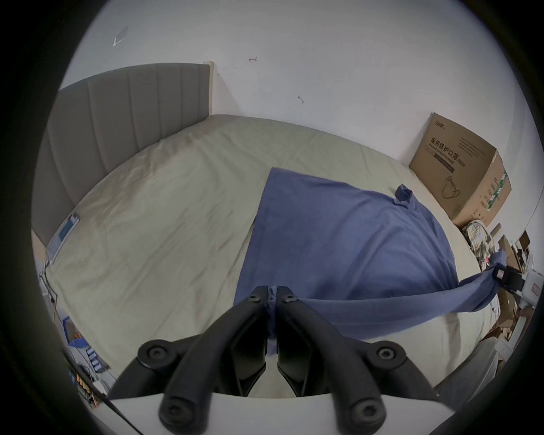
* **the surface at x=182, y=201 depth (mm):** 300
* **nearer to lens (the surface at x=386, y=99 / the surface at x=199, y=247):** surface at x=199, y=247
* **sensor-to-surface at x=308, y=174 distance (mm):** 433
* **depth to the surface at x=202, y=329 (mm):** 153
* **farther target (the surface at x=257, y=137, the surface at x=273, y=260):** surface at x=257, y=137
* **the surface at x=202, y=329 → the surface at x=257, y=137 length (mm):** 649
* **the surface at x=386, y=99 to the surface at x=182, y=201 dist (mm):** 1205
